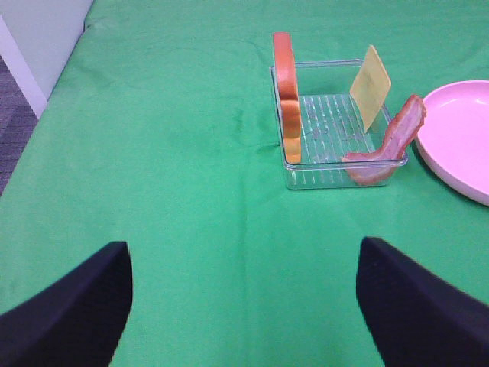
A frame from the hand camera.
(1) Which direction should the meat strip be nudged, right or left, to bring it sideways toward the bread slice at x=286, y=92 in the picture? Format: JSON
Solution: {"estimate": "left"}
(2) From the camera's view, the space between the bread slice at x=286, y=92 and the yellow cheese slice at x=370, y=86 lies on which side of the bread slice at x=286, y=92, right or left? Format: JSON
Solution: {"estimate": "right"}
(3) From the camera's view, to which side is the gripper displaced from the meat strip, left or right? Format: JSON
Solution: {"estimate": "left"}
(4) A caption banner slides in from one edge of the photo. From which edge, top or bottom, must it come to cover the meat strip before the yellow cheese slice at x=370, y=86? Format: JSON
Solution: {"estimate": "bottom"}
